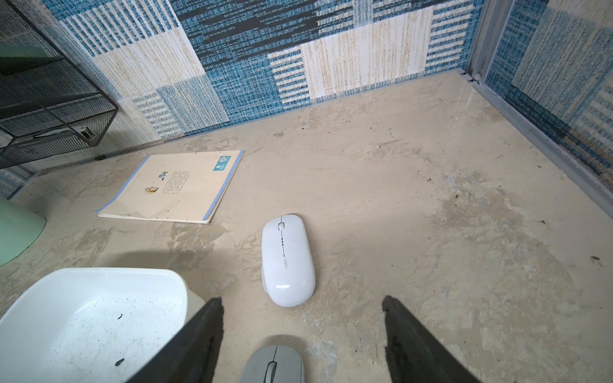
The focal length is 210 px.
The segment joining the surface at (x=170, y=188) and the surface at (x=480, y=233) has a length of 50.1 cm.
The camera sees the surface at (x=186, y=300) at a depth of 21.1 cm.
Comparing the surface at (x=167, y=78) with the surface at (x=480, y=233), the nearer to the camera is the surface at (x=480, y=233).
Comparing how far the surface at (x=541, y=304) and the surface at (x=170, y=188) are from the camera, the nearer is the surface at (x=541, y=304).
